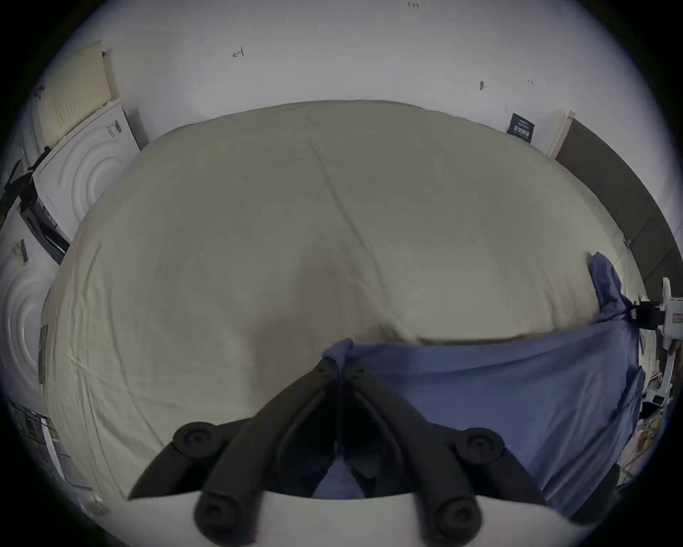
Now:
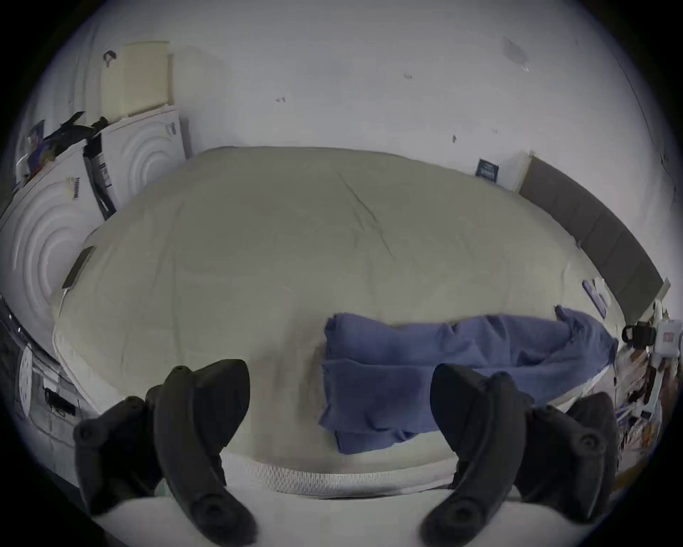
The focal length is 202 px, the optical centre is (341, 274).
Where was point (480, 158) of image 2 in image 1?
[514, 112]
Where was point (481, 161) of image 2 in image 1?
[515, 117]
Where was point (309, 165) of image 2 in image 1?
[269, 134]
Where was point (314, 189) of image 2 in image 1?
[254, 191]
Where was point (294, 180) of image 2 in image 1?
[229, 172]
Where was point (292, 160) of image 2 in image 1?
[247, 130]
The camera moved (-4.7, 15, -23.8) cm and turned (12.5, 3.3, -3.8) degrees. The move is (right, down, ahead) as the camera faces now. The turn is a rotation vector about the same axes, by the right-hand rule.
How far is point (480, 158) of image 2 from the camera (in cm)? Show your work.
Same point in image 1: (514, 112)
Lens distortion: too large to triangulate
Depth by eye ≈ 92.8 cm
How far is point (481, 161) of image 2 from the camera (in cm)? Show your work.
Same point in image 1: (515, 117)
Lens distortion: too large to triangulate
Depth by eye ≈ 94.3 cm
